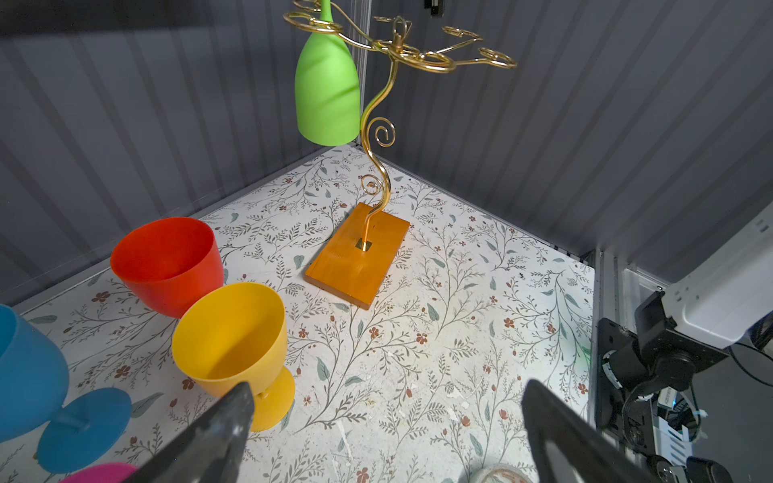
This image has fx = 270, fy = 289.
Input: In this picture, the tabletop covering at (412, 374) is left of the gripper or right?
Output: Pretty sure it's right.
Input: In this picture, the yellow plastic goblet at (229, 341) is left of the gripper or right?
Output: Pretty sure it's left.
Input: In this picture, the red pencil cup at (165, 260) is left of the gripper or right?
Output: Pretty sure it's left.
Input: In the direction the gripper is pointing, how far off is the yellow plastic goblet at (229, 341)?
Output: It's 145 mm.
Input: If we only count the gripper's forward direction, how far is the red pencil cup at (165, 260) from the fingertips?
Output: 206 mm.
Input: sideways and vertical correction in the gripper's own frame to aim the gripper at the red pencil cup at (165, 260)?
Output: The in-plane displacement from the gripper axis to the red pencil cup at (165, 260) amounts to 247 mm to the left and 67 mm down.
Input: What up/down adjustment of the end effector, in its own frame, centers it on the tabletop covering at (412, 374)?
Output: The gripper's vertical error to the tabletop covering at (412, 374), expressed in its own frame, is 245 mm down.
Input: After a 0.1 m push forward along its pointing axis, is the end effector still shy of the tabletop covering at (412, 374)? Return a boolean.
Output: True
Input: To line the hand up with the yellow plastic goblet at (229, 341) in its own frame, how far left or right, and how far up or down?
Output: You'd move 158 mm to the left and 120 mm down.
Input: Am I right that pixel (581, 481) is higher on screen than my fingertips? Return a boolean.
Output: False.
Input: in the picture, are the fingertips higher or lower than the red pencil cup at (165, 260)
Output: In the picture, the fingertips appear lower than the red pencil cup at (165, 260).
